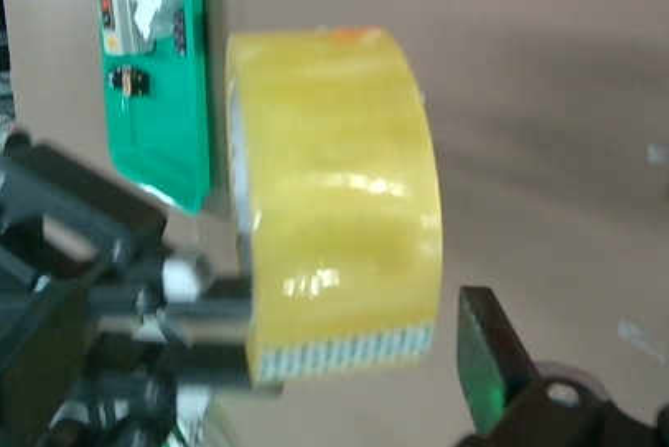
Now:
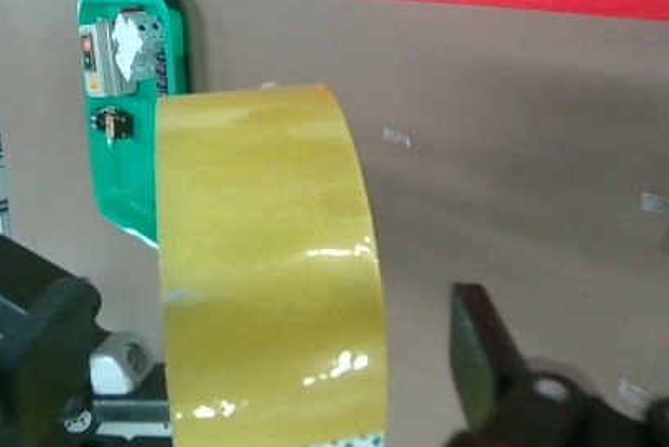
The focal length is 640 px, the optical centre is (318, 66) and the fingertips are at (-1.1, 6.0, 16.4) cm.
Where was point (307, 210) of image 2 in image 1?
[375, 135]
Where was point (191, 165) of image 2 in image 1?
[272, 90]
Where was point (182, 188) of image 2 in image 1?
[265, 110]
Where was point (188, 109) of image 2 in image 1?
[264, 43]
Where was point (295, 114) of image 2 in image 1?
[361, 51]
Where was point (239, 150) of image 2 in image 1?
[314, 79]
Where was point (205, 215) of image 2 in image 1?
[286, 134]
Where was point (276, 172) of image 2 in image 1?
[347, 100]
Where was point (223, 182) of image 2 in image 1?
[301, 106]
